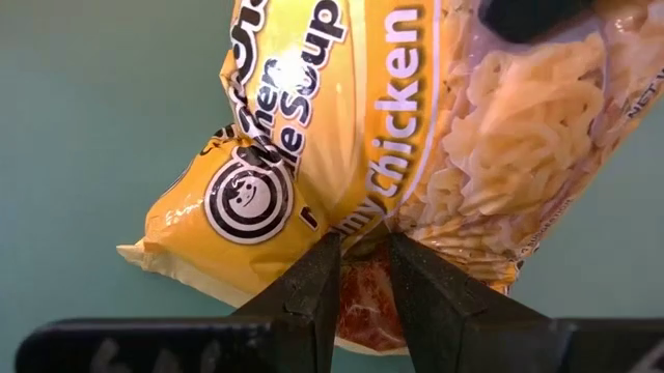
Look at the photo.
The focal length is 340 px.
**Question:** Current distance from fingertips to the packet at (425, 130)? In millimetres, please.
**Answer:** 46 mm

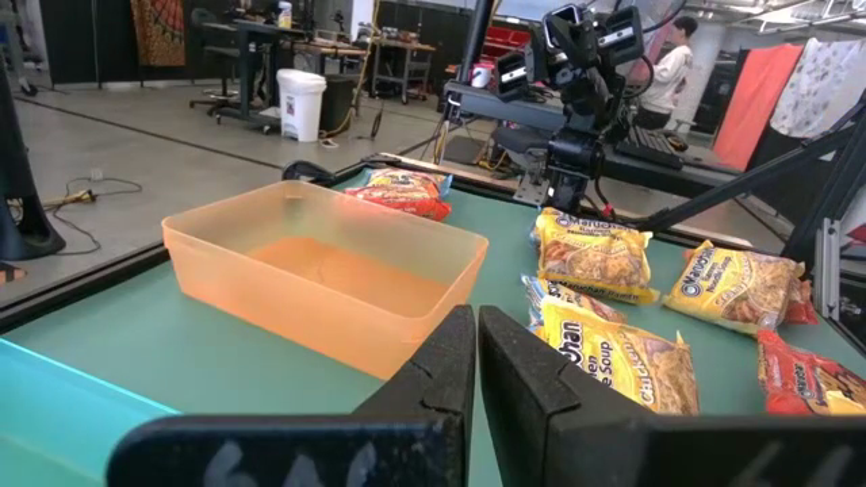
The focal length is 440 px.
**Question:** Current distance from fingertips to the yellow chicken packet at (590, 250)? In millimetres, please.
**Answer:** 449 mm

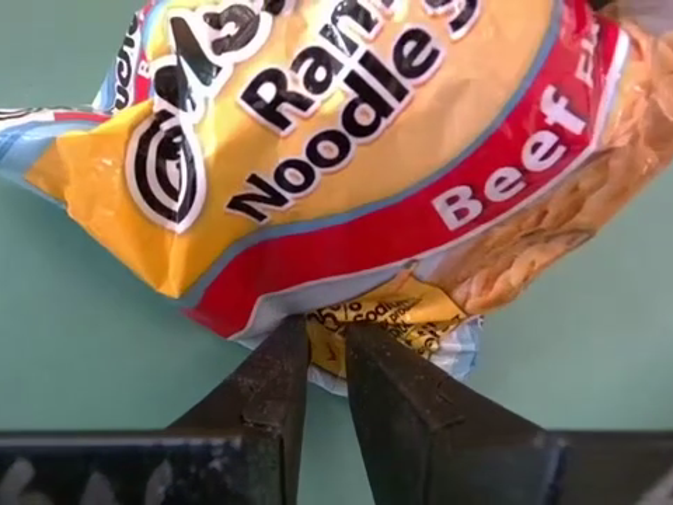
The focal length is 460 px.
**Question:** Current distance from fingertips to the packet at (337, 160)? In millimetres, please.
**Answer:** 48 mm

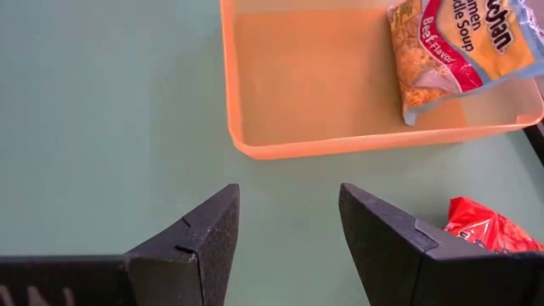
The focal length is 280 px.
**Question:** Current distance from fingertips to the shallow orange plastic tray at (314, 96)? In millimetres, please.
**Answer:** 195 mm

